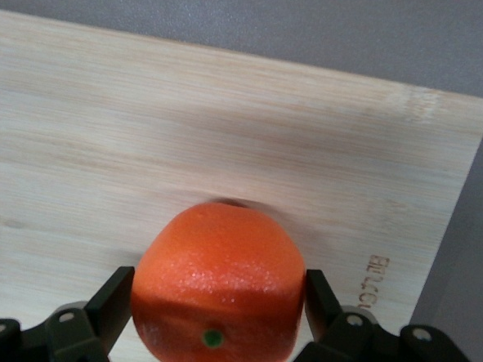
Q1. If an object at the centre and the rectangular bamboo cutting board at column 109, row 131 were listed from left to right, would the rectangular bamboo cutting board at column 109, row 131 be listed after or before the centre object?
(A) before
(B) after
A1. (A)

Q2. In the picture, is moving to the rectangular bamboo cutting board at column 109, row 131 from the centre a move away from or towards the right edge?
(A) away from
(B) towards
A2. (A)

